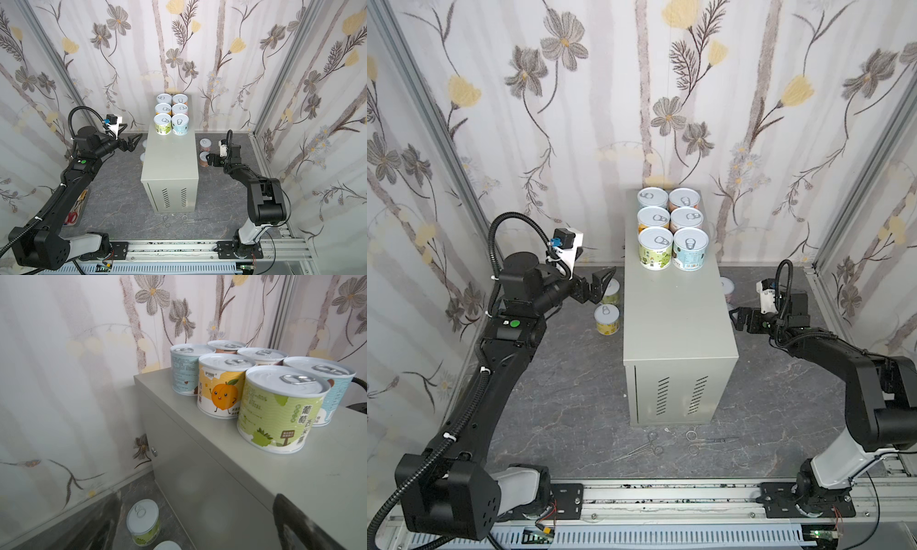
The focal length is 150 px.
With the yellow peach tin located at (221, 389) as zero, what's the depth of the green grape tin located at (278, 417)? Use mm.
-50
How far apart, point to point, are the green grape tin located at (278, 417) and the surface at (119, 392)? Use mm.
415
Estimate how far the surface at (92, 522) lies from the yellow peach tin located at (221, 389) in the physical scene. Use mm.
156
